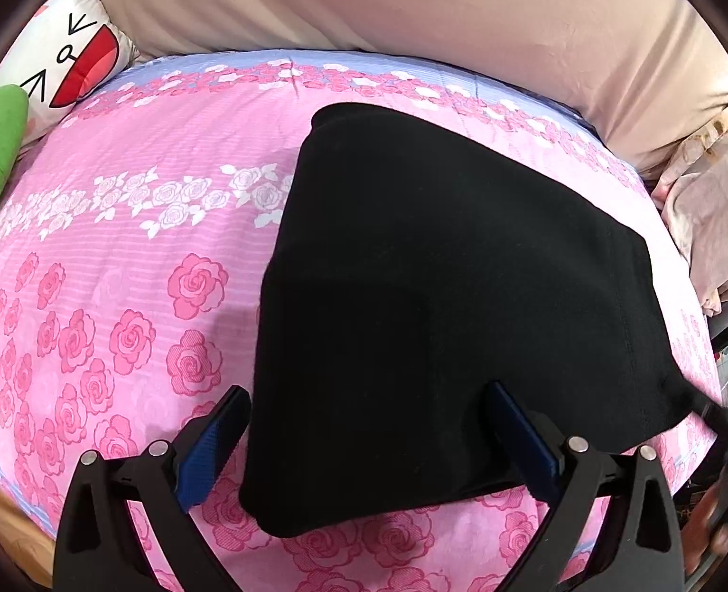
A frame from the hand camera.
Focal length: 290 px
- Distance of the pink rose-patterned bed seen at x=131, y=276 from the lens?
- I'd say 13.9 centimetres.
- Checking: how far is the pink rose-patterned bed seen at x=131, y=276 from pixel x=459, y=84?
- roughly 52.2 centimetres
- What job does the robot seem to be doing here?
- Folding clothing on a bed
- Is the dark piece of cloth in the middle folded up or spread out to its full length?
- It looks folded up into a compact shape.
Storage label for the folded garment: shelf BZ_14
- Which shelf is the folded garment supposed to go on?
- The folded garment should go on shelf BZ_14.
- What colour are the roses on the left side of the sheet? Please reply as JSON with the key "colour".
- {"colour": "pink"}
